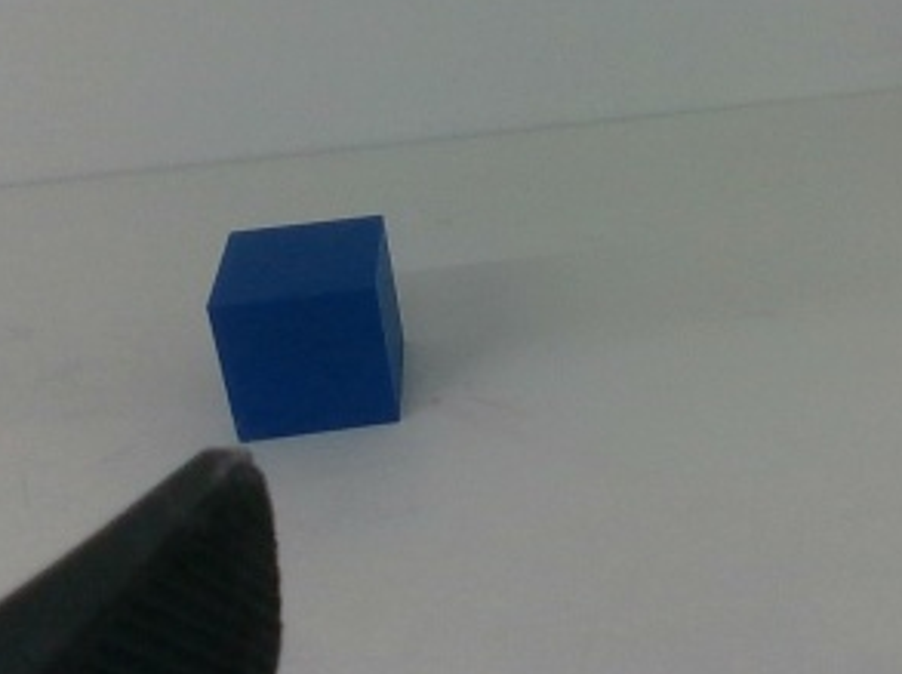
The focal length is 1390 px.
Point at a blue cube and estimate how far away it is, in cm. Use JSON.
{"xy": [306, 327], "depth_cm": 43.2}
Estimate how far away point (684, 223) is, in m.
0.569
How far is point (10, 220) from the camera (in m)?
0.618
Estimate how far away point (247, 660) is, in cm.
11.0
